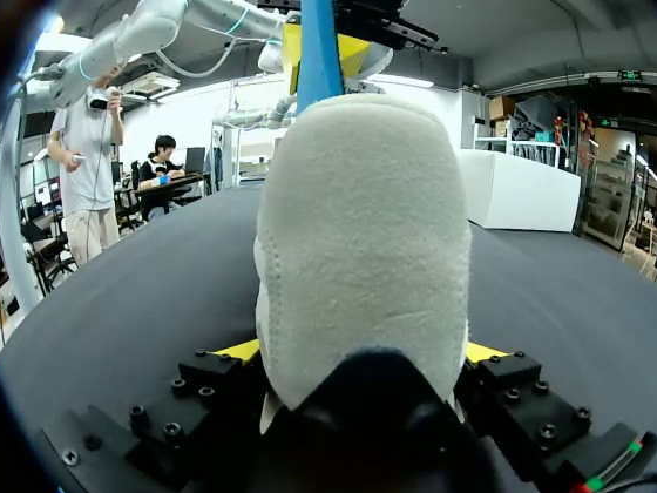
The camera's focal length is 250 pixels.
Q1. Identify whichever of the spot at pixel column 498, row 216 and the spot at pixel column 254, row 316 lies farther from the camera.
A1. The spot at pixel column 498, row 216, by depth.

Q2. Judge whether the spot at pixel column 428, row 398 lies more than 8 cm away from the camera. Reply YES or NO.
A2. NO

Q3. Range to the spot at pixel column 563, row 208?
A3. About 35.3 cm.

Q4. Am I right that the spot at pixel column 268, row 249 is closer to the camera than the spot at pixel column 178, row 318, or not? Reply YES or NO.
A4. YES

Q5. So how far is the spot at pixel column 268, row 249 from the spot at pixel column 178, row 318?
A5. ~14.9 cm

